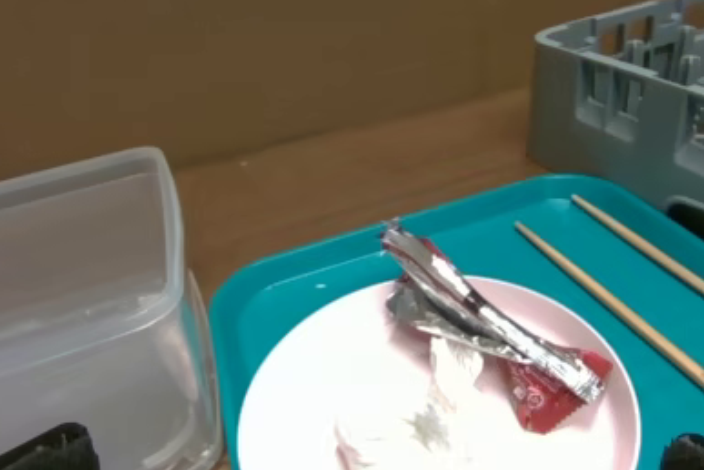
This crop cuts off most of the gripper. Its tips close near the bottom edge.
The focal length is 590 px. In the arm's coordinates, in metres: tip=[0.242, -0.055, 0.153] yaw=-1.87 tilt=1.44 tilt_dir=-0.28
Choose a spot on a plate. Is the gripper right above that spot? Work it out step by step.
Plate: at (350, 361)
Going straight down, the gripper lands: below the picture
Offset right in the picture ≈ -0.034 m
Offset up in the picture ≈ 0.176 m
Picture right, in the arm's axes = (cos(yaw), sin(yaw)) = (cos(-1.87), sin(-1.87)) = (-0.295, -0.956)
Picture up, in the arm's axes = (-sin(yaw), cos(yaw)) = (0.956, -0.295)
Move = offset right × picture right + offset up × picture up = -0.034 × (-0.295, -0.956) + 0.176 × (0.956, -0.295) = (0.178, -0.019) m
Target = tip + move = (0.242, -0.055) + (0.178, -0.019) = (0.420, -0.074) m
Distance to move = √(0.178² + (-0.019)²) = 0.179 m
Lined up (within 0.02 m)? 0.179 ≥ 0.02, so no
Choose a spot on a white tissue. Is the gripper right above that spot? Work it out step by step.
White tissue: at (413, 467)
Going straight down, the gripper lands: below the picture
Offset right in the picture ≈ -0.002 m
Offset up in the picture ≈ 0.108 m
Picture right, in the arm's axes = (cos(yaw), sin(yaw)) = (cos(-1.87), sin(-1.87)) = (-0.295, -0.956)
Picture up, in the arm's axes = (-sin(yaw), cos(yaw)) = (0.956, -0.295)
Move = offset right × picture right + offset up × picture up = -0.002 × (-0.295, -0.956) + 0.108 × (0.956, -0.295) = (0.104, -0.030) m
Target = tip + move = (0.242, -0.055) + (0.104, -0.030) = (0.346, -0.085) m
Distance to move = √(0.104² + (-0.030)²) = 0.108 m
Lined up (within 0.02 m)? 0.108 ≥ 0.02, so no
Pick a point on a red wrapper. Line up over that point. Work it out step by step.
Red wrapper: at (544, 399)
Going straight down, the gripper lands: below the picture
Offset right in the picture ≈ 0.061 m
Offset up in the picture ≈ 0.131 m
Picture right, in the arm's axes = (cos(yaw), sin(yaw)) = (cos(-1.87), sin(-1.87)) = (-0.295, -0.956)
Picture up, in the arm's axes = (-sin(yaw), cos(yaw)) = (0.956, -0.295)
Move = offset right × picture right + offset up × picture up = 0.061 × (-0.295, -0.956) + 0.131 × (0.956, -0.295) = (0.107, -0.097) m
Target = tip + move = (0.242, -0.055) + (0.107, -0.097) = (0.349, -0.152) m
Distance to move = √(0.107² + (-0.097)²) = 0.144 m
Already lined up (within 0.02 m)? 0.144 ≥ 0.02, so no
